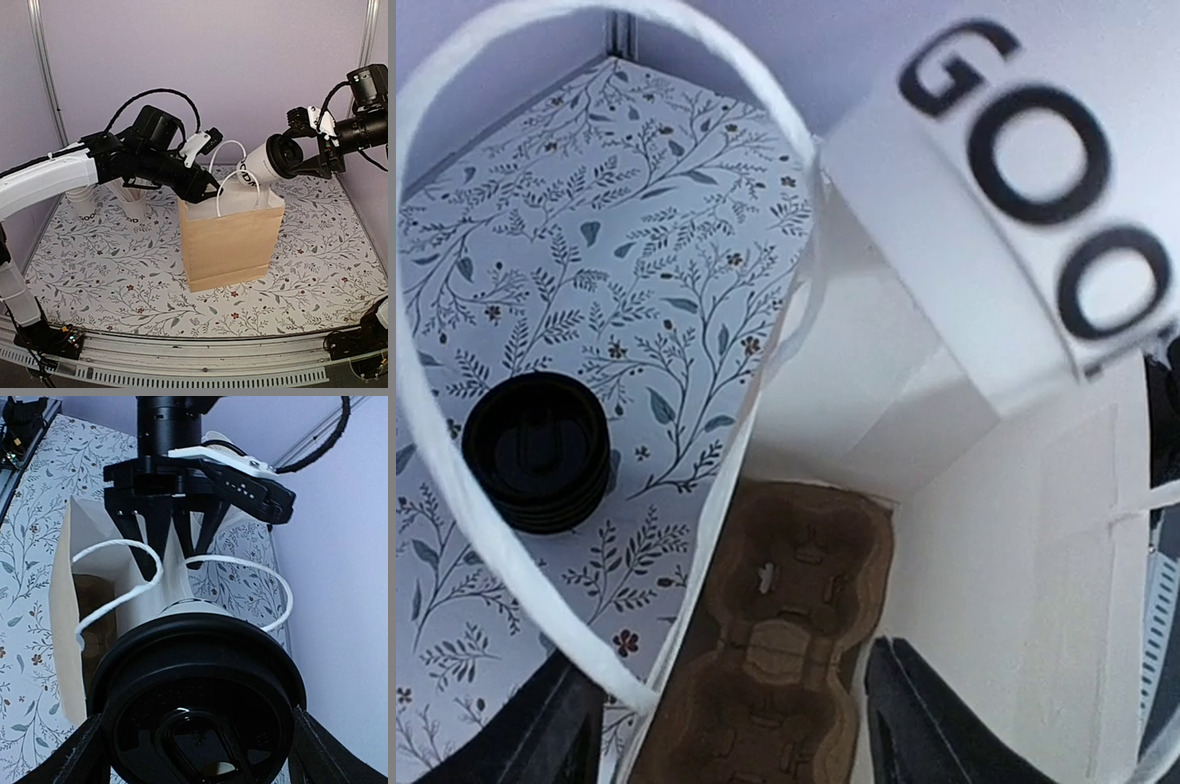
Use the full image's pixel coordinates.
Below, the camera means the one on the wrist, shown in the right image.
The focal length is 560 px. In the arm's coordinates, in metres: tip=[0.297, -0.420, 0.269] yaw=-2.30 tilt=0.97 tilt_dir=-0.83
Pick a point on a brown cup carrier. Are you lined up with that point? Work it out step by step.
Brown cup carrier: pixel (789, 638)
Spot straight below the gripper: (681, 669)
Gap right in the picture ≈ 0.060 m
Gap up in the picture ≈ 0.019 m
Picture right, in the arm's axes = (cos(yaw), sin(yaw)) = (cos(-2.30), sin(-2.30)) = (-0.666, -0.746)
Picture up, in the arm's axes = (-sin(yaw), cos(yaw)) = (0.746, -0.666)
Move = gap right · picture right + gap up · picture up = 0.060 · (-0.666, -0.746) + 0.019 · (0.746, -0.666) = (-0.026, -0.057) m
Goal = tip + move = (0.297, -0.420) + (-0.026, -0.057) = (0.271, -0.477) m
Length of the move = √((-0.026)² + (-0.057)²) = 0.063 m
Lined up (within 0.02 m)? 0.063 ≥ 0.02, so no
